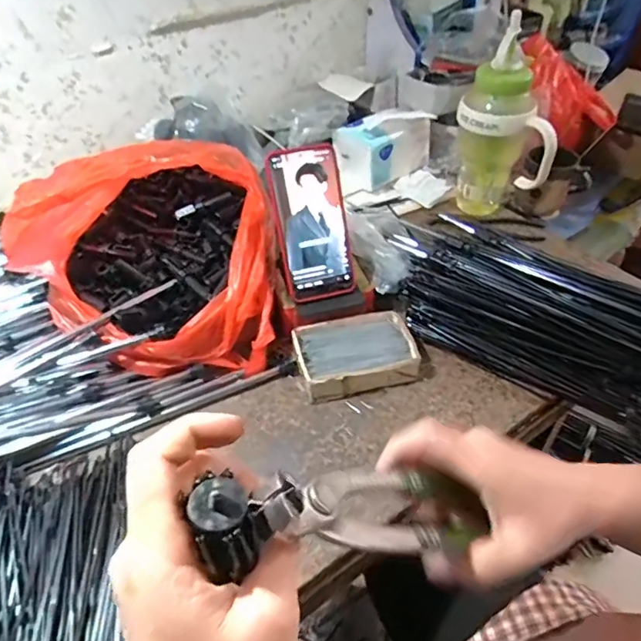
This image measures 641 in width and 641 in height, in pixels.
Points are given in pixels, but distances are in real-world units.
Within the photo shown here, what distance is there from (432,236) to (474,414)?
259mm

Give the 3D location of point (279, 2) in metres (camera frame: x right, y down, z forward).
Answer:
(-0.066, -0.511, 0.833)

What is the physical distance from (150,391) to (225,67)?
0.560 meters

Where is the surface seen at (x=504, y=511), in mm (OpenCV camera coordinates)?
(100, 104, 269)

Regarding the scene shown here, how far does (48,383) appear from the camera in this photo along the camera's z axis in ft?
1.729

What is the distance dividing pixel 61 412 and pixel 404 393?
1.175 feet

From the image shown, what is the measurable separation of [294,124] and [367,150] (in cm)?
12.3

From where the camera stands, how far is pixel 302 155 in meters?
0.554

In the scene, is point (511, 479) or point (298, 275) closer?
point (511, 479)

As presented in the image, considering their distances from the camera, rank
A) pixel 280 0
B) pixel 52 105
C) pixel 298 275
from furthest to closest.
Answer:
1. pixel 280 0
2. pixel 52 105
3. pixel 298 275

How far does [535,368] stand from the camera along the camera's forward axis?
55.7 centimetres

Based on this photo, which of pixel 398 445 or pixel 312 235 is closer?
pixel 398 445

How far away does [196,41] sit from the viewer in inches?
30.89

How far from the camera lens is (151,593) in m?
0.162

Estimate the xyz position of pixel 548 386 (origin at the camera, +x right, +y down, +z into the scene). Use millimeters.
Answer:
(253, 73, 549)

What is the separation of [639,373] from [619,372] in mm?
18

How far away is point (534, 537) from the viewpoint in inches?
10.51

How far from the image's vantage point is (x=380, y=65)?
954mm

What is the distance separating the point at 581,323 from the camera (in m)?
0.547

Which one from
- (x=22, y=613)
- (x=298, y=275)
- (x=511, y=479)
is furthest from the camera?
(x=298, y=275)

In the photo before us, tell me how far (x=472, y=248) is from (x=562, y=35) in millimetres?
848

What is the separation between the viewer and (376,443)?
0.512 m

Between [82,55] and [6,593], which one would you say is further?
[82,55]
